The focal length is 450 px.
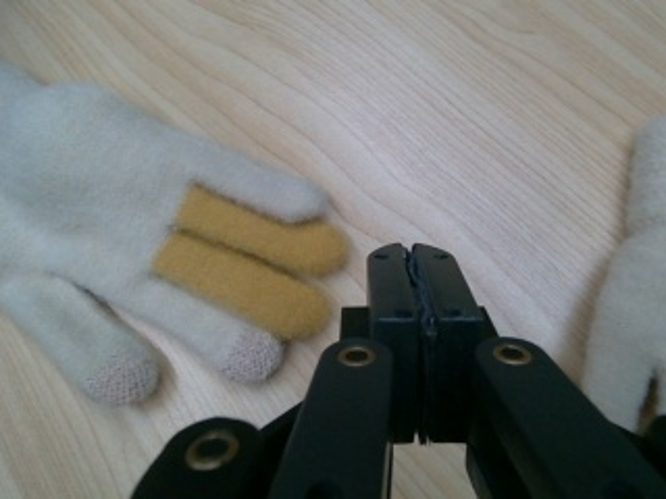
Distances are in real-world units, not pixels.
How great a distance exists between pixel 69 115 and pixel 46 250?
0.05 m

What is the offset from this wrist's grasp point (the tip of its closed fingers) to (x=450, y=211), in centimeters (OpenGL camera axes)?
(2.9, 2.2, -6.6)

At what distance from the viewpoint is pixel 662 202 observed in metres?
0.15

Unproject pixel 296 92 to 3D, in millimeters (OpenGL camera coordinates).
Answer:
(-16, 71, -206)

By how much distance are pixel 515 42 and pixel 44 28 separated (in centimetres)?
23.1

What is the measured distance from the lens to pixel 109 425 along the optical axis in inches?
6.43

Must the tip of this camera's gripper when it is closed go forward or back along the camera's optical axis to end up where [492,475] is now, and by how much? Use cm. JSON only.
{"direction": "back", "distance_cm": 4.6}

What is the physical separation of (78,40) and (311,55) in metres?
0.12

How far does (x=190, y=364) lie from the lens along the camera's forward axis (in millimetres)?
168

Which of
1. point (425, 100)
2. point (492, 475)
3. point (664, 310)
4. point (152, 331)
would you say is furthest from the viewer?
point (425, 100)

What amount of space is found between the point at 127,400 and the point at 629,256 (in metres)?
0.18

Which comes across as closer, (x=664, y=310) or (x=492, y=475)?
(x=492, y=475)

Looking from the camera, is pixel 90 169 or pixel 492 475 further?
pixel 90 169

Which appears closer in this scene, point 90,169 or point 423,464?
point 423,464

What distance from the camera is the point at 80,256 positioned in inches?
7.27

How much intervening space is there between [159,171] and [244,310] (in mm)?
65

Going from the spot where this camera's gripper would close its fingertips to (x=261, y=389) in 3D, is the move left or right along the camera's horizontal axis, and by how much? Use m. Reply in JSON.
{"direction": "left", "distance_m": 0.043}

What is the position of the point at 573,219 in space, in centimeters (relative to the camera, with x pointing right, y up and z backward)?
(9.5, 1.2, -17.1)

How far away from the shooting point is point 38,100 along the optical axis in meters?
0.19

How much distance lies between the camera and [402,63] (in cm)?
20.6

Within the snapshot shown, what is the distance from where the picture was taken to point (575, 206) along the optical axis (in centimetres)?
17.2

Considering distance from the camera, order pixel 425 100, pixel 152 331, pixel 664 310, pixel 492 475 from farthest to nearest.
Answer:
pixel 425 100, pixel 152 331, pixel 664 310, pixel 492 475

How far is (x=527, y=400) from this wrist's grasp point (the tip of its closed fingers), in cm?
5.5

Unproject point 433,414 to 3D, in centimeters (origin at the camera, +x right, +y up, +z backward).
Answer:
(1.8, -2.9, -7.7)

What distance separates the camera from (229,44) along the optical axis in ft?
0.72

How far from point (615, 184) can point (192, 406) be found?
183mm

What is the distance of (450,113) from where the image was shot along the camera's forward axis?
0.635ft
